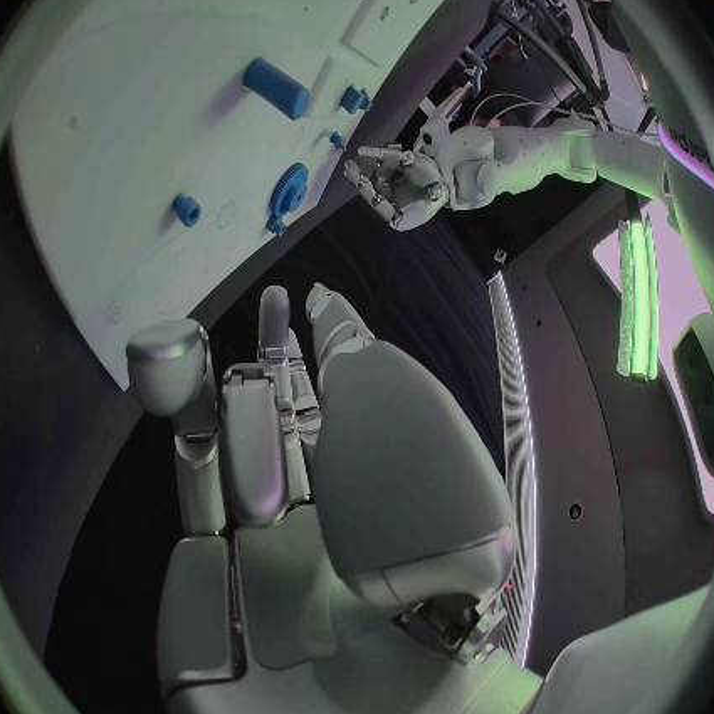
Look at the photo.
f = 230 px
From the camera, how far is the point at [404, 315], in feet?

4.1

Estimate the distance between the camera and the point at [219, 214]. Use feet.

0.5

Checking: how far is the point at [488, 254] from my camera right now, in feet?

9.0

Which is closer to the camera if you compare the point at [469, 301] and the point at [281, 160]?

point at [281, 160]

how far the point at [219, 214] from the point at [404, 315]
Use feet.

3.8

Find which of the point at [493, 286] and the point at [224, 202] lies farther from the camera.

point at [493, 286]

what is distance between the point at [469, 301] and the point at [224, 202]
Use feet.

7.5

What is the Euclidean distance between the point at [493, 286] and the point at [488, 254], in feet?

1.2

